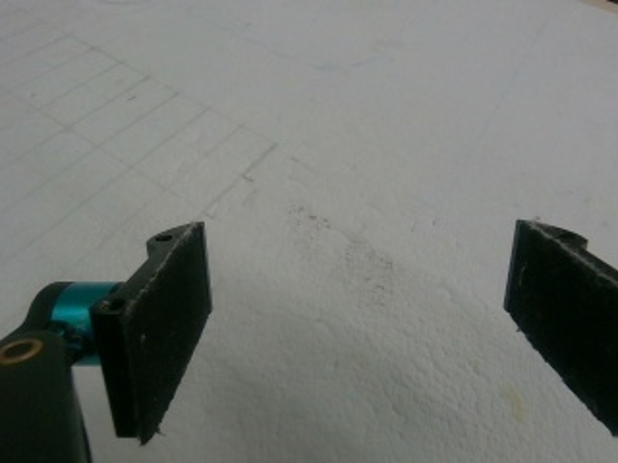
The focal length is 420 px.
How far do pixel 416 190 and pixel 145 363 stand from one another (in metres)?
0.137

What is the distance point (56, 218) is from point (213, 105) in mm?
85

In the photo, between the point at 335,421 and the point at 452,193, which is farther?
the point at 452,193

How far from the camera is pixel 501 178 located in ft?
0.613

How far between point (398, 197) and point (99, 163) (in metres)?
0.124

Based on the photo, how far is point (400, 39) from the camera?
0.247 m

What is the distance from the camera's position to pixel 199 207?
164 millimetres

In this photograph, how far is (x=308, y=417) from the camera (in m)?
0.123

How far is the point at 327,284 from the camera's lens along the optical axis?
0.149 m

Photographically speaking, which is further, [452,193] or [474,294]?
[452,193]

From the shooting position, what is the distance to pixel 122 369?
0.066 meters

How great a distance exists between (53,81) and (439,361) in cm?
21.0

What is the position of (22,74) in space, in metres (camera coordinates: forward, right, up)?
(0.201, -0.137, 0.075)

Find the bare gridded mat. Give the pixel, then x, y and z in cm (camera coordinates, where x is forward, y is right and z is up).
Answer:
(97, 136), at (18.1, -9.1, 4.1)

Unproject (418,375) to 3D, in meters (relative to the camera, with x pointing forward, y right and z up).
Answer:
(0.132, 0.035, -0.046)

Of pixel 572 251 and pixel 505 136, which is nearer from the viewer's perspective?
pixel 572 251

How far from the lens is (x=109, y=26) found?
0.756 feet

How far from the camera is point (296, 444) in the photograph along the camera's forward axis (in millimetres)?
118
